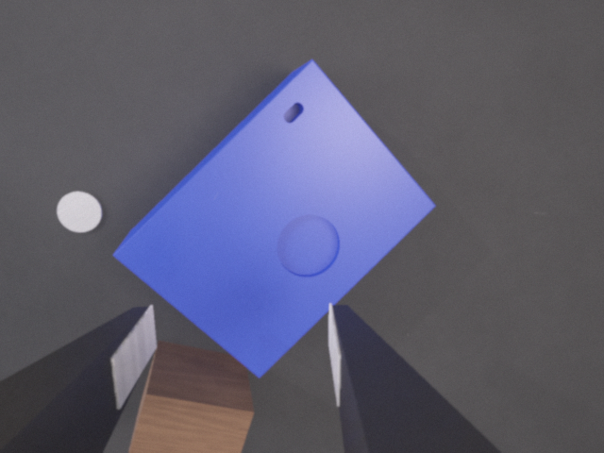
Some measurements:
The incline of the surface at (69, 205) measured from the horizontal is 0°.
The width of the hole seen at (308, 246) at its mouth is 3.1 centimeters.
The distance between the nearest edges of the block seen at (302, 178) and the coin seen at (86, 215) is 1.6 centimeters.
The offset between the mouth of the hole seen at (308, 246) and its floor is 0.4 centimeters.
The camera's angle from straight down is 17°.
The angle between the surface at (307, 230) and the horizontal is 0°.
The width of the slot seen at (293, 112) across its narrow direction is 0.6 centimeters.
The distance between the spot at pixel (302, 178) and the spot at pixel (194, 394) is 11.8 centimeters.
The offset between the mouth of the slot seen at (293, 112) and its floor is 1.0 centimeters.
